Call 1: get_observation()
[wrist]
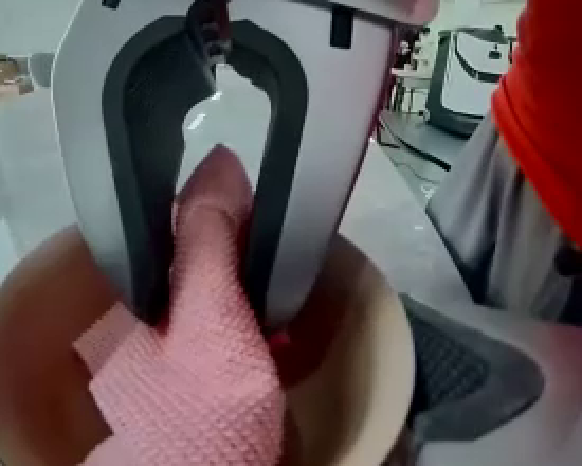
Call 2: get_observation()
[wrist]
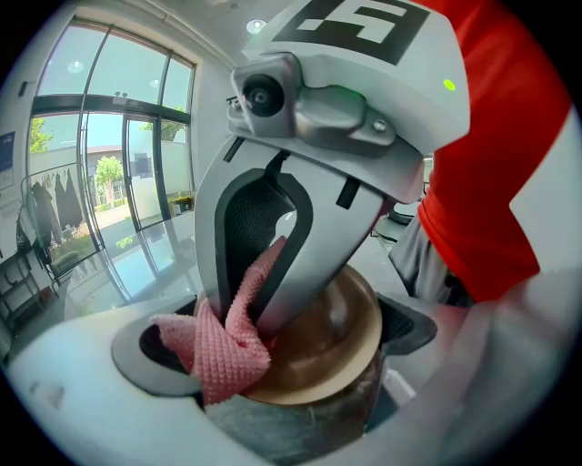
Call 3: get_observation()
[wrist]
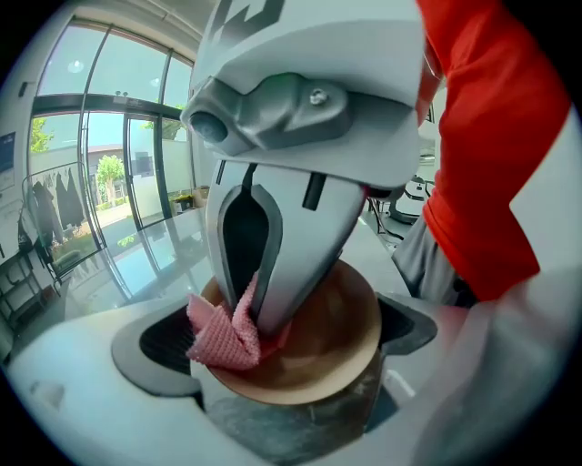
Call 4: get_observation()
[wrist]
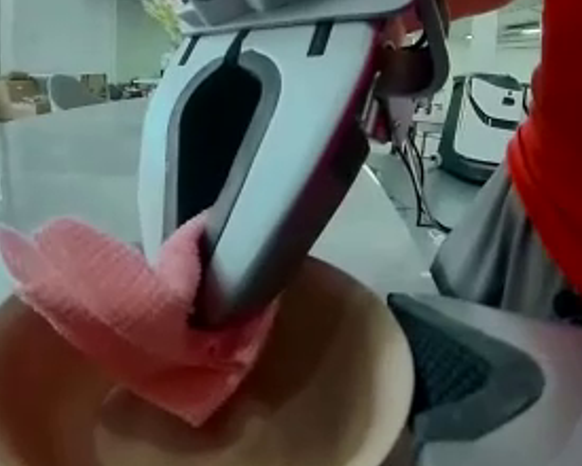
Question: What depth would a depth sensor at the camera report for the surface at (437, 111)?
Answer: 4.04 meters.

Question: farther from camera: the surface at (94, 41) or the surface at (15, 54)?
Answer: The surface at (94, 41).

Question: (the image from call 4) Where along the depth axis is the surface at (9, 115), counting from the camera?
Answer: 2.24 meters.

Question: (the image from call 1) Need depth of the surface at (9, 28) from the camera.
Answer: 2.25 meters.

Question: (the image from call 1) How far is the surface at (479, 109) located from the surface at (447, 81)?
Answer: 0.47 meters.

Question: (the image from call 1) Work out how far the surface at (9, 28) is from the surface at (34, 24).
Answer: 0.50 meters.

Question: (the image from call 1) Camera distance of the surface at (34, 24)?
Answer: 2.64 meters.

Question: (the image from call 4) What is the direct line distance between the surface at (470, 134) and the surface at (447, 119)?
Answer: 0.39 meters.

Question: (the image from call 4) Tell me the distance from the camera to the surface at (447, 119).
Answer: 3.53 meters.

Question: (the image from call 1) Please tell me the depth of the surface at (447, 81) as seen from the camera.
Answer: 3.23 meters.

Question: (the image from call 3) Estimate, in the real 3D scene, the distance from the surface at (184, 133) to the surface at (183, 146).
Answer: 0.37 meters.

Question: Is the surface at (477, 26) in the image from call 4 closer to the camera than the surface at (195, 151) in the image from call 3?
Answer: No.

